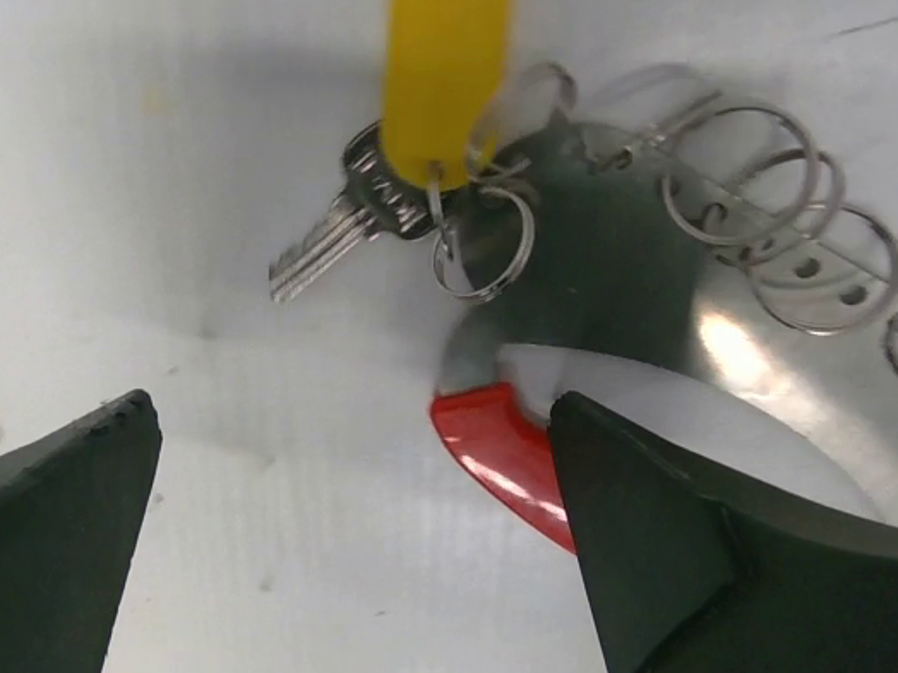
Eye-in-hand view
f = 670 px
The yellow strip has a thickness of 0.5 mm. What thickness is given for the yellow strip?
The yellow strip is given as 0.5 mm thick.

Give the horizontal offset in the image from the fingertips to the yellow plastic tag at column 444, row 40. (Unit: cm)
right: 1.7 cm

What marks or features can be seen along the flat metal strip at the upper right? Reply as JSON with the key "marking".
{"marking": "round holes"}

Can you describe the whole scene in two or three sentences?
Two dark gripper fingers reach in from the lower corners over a pale, lightly speckled surface. A small silver key sits beside a yellow strip with a metal ring, and a shiny curved red piece lies partly behind the right finger. At the upper right, several loose metal rings are attached to a strip with holes in it.

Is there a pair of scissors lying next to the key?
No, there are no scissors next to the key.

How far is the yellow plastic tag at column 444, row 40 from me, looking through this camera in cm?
about 12.1 cm

